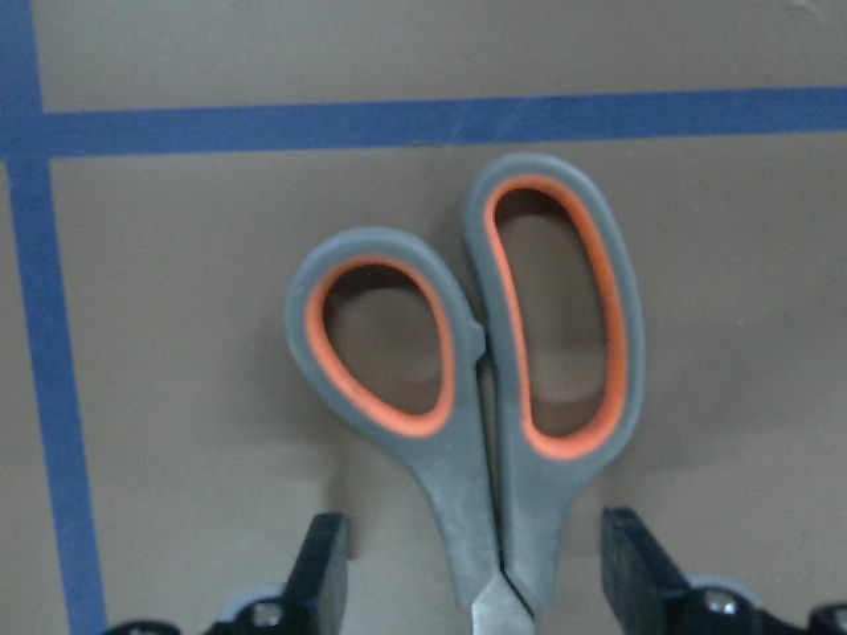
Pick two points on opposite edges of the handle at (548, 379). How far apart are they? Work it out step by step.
Actual span ~ 3.6 cm
Edge pixels: (496, 386), (643, 368)
Span in the image = sqrt((643 - 496)**2 + (386 - 368)**2) = 148 px
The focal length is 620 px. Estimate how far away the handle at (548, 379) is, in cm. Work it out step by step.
Distance from the camera = focal length * actual span / span in the image = 620 * 3.6 / 148 = 15.1 cm
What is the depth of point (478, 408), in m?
0.141
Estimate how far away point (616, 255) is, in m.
0.143
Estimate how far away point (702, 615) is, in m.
0.105
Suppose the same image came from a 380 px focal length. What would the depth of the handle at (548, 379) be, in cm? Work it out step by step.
Distance from the camera = focal length * actual span / span in the image = 380 * 3.6 / 148 = 9.2 cm
